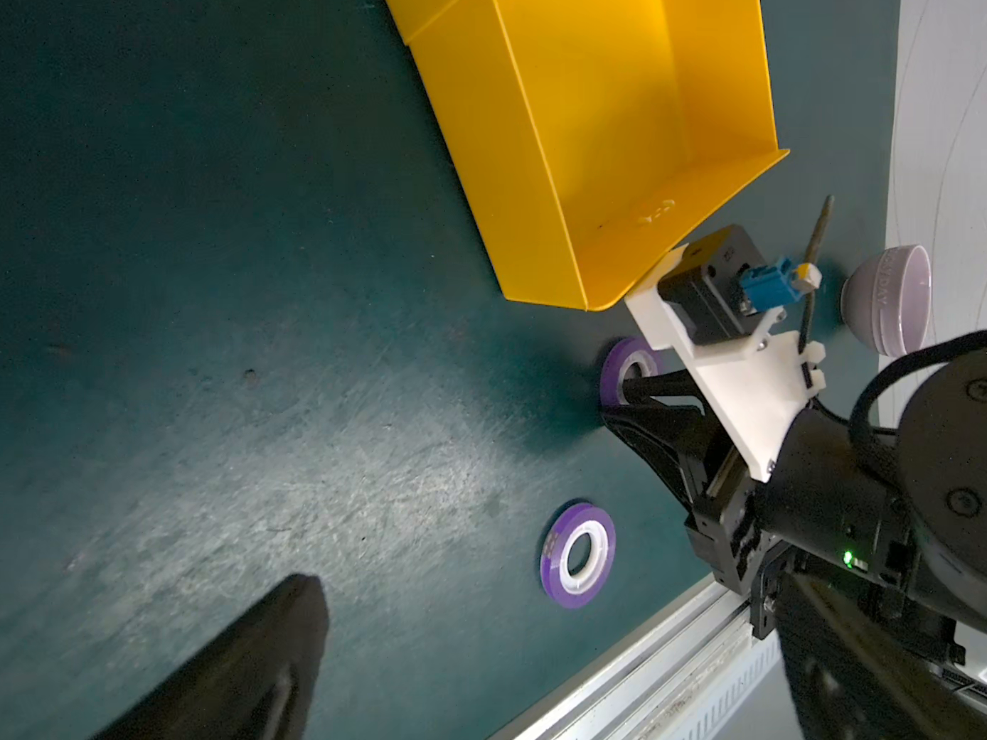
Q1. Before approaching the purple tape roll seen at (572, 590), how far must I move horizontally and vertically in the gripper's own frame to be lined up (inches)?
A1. It's 0.3 in right and 6.1 in down in the gripper's frame.

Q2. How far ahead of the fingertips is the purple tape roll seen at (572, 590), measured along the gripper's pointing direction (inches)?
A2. Something like 4.7 in.

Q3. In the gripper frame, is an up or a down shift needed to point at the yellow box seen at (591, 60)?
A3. For pointing at the yellow box seen at (591, 60), the required vertical shift in the gripper's own frame is up.

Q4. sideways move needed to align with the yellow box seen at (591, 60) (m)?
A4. Just about 0.018 m right.

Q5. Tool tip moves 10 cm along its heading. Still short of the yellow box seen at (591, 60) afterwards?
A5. Yes

